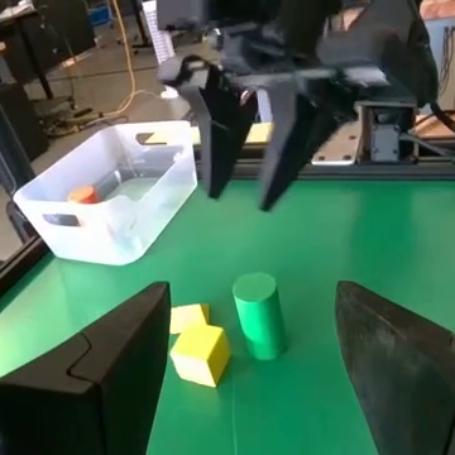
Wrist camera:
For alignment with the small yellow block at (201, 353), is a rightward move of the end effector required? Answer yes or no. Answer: No
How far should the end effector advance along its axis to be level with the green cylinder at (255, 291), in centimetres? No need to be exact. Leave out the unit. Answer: 14
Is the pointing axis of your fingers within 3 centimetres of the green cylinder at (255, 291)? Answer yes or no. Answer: No
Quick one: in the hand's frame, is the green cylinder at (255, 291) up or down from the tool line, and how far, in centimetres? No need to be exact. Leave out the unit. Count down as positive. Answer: 7
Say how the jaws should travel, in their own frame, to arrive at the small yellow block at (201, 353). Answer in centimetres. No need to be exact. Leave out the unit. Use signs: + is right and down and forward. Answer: [-2, 12, 13]
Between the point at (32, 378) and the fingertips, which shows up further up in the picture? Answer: The fingertips
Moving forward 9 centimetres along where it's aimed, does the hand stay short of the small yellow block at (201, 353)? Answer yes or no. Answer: Yes
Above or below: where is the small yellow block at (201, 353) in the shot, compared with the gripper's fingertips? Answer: Below
